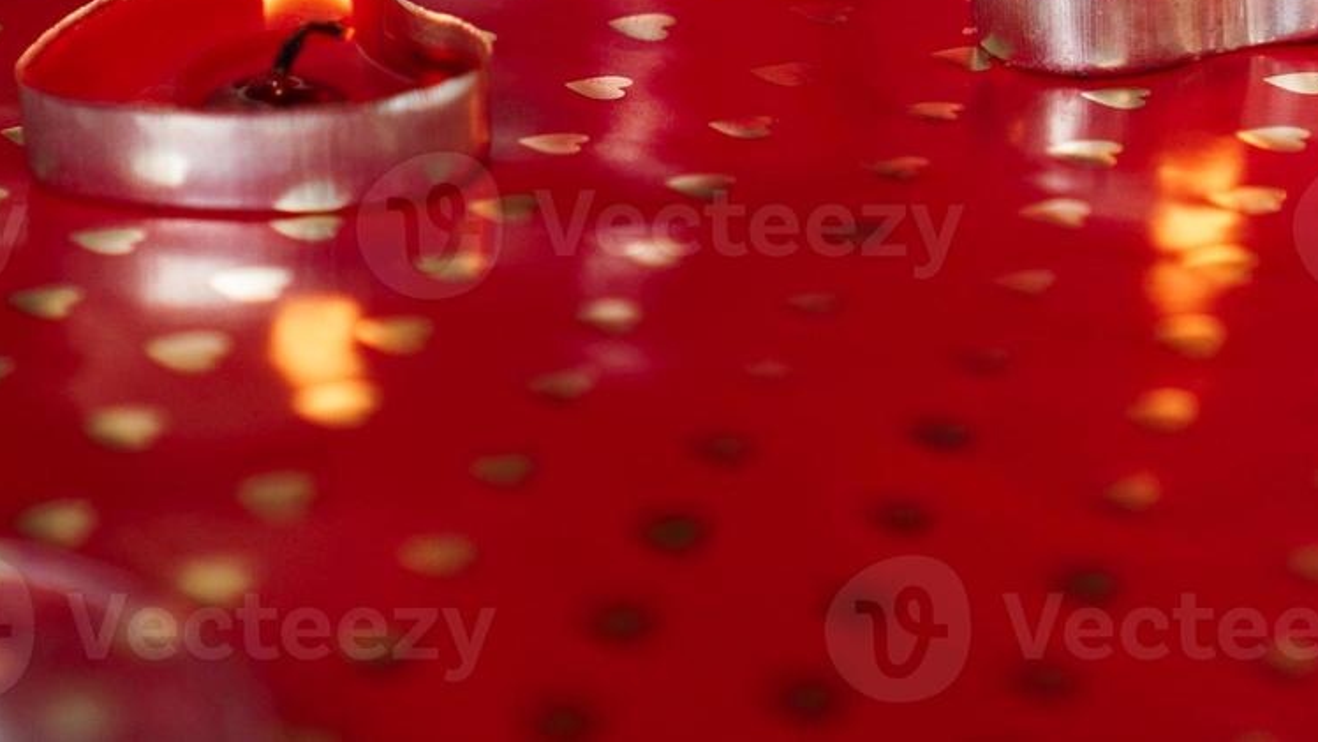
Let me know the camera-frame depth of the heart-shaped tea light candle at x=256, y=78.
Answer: 0.420 metres.
